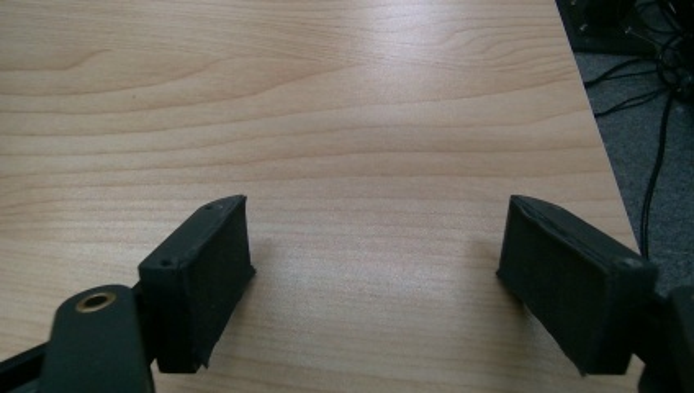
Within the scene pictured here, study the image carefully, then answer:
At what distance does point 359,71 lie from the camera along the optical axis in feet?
0.480

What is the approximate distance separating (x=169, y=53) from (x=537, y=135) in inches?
6.01

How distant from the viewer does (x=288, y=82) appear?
0.469 feet

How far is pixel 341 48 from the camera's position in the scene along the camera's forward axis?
0.153 m

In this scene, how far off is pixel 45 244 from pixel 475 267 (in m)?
0.132

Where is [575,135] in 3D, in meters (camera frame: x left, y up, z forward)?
(-0.084, 0.023, 0.130)

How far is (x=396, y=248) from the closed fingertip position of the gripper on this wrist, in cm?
1.2

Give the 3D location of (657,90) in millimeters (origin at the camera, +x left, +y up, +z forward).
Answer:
(-940, 318, 1069)

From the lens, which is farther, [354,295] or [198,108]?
[198,108]

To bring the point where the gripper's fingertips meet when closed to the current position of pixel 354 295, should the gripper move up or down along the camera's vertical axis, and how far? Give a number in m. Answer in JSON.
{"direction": "down", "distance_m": 0.022}

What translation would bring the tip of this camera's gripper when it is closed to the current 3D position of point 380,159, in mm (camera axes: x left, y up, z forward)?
(-3, 19, 13)

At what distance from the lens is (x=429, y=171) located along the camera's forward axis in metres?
0.123

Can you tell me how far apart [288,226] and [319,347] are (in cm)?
3.7

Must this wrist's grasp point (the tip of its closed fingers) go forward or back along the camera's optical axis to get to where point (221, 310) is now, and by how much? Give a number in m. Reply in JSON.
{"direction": "back", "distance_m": 0.037}

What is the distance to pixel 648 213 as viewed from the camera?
87.3 cm

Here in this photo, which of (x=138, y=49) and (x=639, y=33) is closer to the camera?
(x=138, y=49)

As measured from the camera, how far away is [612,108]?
3.398 ft

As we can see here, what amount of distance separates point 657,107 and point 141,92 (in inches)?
53.39

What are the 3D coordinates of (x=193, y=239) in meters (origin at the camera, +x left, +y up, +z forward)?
(0.030, -0.009, 0.069)

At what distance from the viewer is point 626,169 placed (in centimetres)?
93.6

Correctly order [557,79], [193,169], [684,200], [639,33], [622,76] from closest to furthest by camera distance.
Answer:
[193,169]
[557,79]
[684,200]
[622,76]
[639,33]

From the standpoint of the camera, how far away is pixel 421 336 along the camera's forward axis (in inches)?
3.81

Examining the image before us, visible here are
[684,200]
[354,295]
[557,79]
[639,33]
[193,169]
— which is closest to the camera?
[354,295]

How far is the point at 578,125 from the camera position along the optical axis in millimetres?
133

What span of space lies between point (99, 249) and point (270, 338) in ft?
0.200

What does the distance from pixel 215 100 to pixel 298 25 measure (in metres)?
0.054

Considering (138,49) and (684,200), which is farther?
(684,200)
